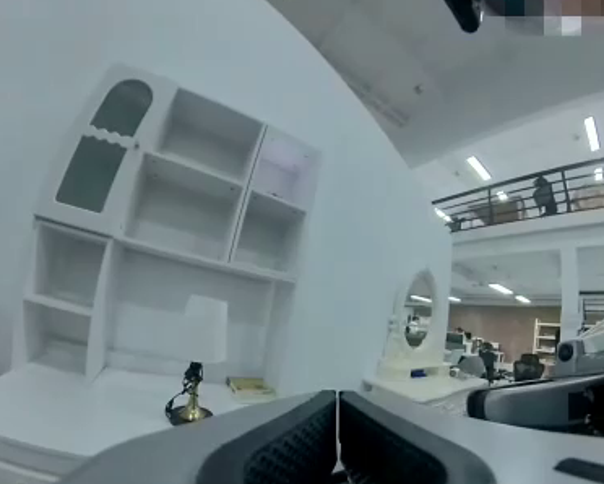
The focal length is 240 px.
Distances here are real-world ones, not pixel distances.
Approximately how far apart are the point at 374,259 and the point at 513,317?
6.608 metres

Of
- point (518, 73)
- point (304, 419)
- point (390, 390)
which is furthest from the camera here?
point (518, 73)

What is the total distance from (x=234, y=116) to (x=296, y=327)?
0.941 meters

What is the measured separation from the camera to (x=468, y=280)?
4.817 meters

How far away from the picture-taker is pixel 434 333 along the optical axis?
1.790m

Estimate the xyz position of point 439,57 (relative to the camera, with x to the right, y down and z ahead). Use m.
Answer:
(2.351, -3.469, 3.579)

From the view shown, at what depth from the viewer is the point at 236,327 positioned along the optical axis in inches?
43.27

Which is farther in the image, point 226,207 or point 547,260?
point 547,260

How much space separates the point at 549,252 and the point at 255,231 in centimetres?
423.6

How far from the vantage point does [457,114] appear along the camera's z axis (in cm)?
425.1

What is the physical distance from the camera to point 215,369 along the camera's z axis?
1.003m

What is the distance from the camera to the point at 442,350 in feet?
6.016

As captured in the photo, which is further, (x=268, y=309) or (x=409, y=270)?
(x=409, y=270)

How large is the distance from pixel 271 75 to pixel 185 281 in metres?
1.268

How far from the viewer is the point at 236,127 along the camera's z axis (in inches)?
43.04

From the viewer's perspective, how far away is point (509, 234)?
10.280 feet

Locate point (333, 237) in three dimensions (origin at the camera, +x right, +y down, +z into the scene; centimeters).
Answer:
(18.1, -2.5, 140.9)

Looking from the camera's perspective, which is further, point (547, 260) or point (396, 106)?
point (396, 106)

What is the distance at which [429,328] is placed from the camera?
1.769 meters

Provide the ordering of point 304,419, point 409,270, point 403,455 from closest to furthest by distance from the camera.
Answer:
point 403,455
point 304,419
point 409,270

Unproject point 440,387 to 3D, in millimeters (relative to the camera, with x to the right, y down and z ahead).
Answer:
(863, 911, 1227)

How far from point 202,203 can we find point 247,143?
367 millimetres

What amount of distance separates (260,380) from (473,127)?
5490 mm
